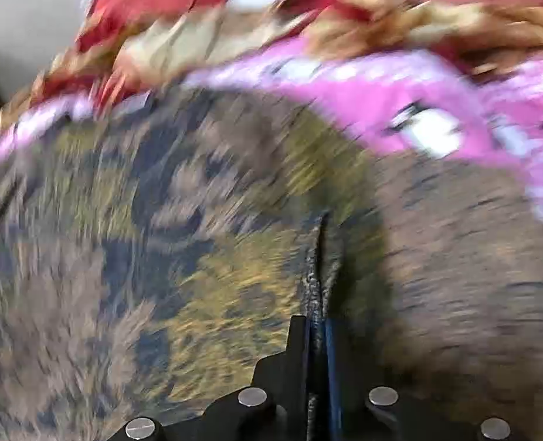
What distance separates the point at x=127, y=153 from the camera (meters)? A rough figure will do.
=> 0.23
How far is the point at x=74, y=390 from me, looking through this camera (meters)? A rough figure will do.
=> 0.16
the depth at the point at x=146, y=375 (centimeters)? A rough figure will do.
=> 16
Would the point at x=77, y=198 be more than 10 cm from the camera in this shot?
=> Yes
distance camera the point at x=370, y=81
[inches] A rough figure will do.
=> 9
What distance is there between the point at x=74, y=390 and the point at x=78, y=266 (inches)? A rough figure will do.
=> 3
